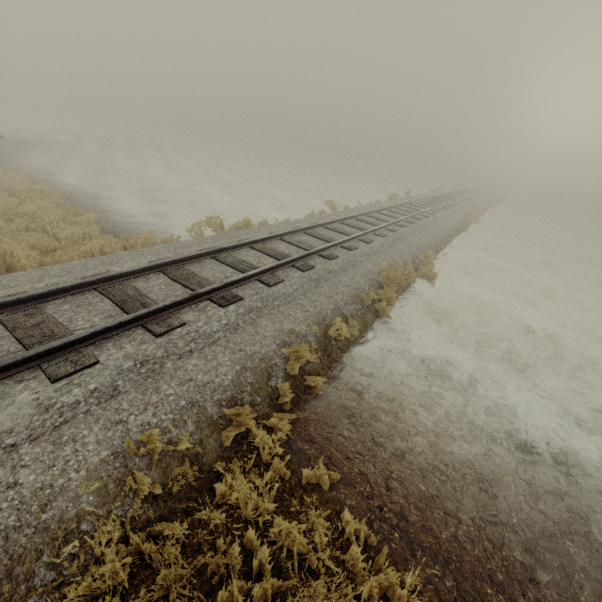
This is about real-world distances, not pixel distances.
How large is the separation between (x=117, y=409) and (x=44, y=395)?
83 centimetres

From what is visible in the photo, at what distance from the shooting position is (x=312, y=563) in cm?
309

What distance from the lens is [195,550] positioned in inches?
124

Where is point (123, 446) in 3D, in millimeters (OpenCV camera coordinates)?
(-2033, 1666, 3451)

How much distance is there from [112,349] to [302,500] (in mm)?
3408

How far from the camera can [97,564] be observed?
111 inches

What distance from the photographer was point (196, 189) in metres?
18.4

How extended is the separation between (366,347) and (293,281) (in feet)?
7.74

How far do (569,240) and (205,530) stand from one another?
34481 mm

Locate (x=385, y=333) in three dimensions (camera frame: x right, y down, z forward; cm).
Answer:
(216, 83, 771)

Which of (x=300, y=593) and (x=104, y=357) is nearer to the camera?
(x=300, y=593)

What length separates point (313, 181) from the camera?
31.8m

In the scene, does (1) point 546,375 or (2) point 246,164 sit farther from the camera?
(2) point 246,164

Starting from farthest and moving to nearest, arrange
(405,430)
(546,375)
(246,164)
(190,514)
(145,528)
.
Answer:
1. (246,164)
2. (546,375)
3. (405,430)
4. (190,514)
5. (145,528)

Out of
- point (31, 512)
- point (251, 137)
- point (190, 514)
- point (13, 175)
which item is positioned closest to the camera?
point (31, 512)

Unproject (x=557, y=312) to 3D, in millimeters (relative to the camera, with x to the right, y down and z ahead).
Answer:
(9780, 449, 11484)

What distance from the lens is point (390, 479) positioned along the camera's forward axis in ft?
13.9

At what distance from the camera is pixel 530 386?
6.88 m

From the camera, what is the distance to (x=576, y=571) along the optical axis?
3.63 meters

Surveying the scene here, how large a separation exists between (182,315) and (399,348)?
16.1 ft

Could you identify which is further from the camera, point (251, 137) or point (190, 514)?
point (251, 137)

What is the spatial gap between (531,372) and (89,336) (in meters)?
9.34
